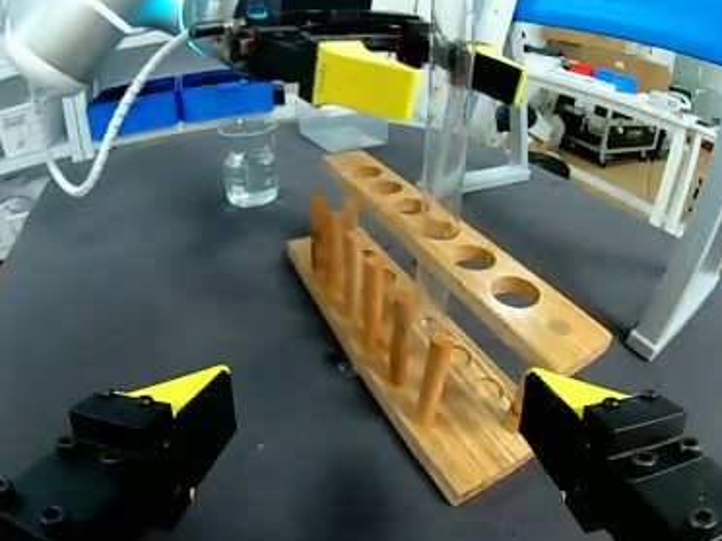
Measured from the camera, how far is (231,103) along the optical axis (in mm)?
1584

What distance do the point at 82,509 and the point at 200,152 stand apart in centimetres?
61.2

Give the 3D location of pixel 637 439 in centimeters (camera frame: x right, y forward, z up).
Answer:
(5.4, 6.3, -3.6)

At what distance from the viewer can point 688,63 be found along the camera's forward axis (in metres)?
3.670

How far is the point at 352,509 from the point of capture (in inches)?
6.70

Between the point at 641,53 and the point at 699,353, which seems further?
the point at 641,53

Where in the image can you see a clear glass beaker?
(247, 159)

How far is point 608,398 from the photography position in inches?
3.01

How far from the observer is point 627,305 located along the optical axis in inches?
11.19

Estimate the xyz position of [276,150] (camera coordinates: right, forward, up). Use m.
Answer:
(-0.125, 0.575, 0.175)

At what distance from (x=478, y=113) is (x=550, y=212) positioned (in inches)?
107.03

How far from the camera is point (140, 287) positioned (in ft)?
1.001

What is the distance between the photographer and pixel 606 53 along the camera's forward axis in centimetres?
241.1

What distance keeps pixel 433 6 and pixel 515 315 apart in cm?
13.3

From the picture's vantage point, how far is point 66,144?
1405 millimetres

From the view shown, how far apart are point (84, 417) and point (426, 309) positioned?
19.3 centimetres

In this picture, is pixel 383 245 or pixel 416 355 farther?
pixel 383 245

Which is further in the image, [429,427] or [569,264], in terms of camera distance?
[569,264]
